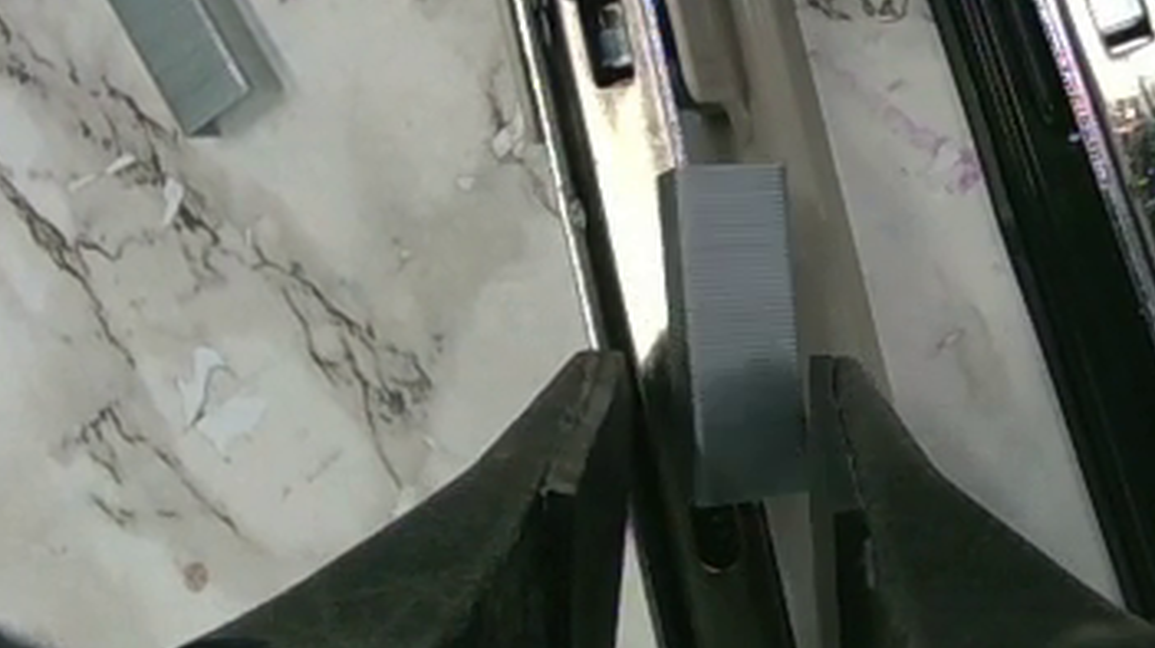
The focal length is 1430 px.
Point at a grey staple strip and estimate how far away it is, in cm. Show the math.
Location: (725, 202)
Edge pixels: (719, 166), (752, 496)
Apparent size = √((752 − 719)² + (496 − 166)²) = 332 px
True size ≈ 3.3 cm
Distance from the camera = focal length × true size / apparent size = 1430 × 3.3 / 332 = 14.2 cm
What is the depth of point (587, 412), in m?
0.123
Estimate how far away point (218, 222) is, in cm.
20.0
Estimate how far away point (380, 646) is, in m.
0.075
